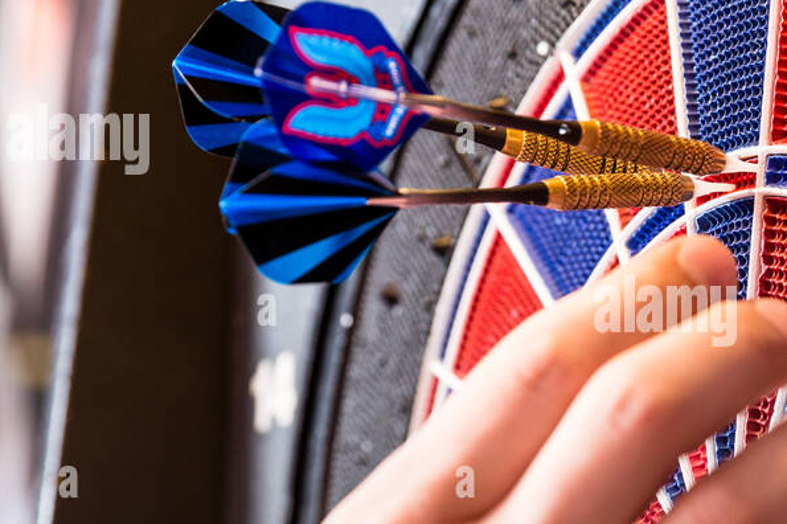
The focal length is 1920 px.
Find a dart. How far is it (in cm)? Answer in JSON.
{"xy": [374, 99], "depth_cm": 48.3}
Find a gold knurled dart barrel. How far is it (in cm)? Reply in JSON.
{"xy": [650, 148], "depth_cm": 51.3}
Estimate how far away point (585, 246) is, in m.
0.644
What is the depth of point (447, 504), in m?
0.451
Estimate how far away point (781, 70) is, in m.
0.562
